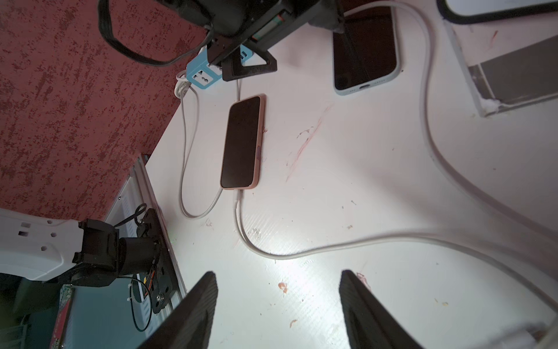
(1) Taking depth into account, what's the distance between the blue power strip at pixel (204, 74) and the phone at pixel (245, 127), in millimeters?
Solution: Close to 188mm.
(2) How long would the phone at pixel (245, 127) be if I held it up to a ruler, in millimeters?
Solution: About 148mm.
